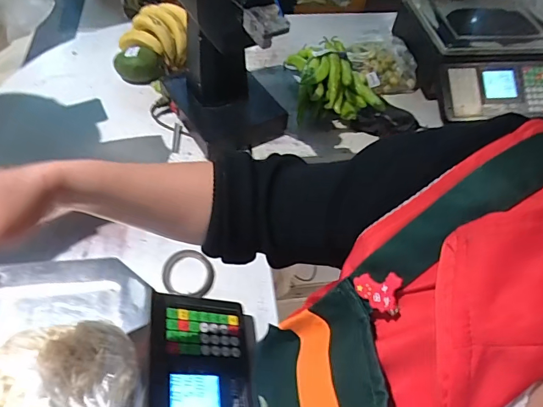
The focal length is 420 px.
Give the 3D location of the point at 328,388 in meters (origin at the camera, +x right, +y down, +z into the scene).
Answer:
(0.041, 0.132, 0.298)

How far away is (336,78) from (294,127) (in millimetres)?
148

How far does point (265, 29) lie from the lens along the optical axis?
0.64 meters

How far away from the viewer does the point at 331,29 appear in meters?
1.21

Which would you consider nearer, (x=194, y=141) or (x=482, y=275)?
(x=482, y=275)

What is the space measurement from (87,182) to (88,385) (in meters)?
0.23

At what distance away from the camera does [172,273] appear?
28.37 inches

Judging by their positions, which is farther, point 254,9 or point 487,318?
point 254,9

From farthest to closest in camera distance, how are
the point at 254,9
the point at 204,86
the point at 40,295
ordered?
the point at 204,86 → the point at 254,9 → the point at 40,295

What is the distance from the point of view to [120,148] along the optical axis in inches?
37.49

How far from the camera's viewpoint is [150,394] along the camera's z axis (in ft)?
1.72

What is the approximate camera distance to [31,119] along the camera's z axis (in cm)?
103.4

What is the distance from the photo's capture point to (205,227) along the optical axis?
0.42 metres

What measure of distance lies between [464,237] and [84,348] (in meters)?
0.41

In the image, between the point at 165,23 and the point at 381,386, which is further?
the point at 165,23

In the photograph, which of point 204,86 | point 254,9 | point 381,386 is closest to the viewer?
point 381,386

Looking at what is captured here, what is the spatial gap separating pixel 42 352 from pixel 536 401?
45.0 cm

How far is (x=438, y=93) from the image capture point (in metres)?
1.01

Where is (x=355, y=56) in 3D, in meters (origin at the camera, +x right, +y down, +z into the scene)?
(0.206, -0.359, 1.021)

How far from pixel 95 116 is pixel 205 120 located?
305 millimetres

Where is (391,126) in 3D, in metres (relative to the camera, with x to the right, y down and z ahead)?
(0.275, -0.176, 0.961)

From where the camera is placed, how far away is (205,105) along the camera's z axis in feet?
3.16

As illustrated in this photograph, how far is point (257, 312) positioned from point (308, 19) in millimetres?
869
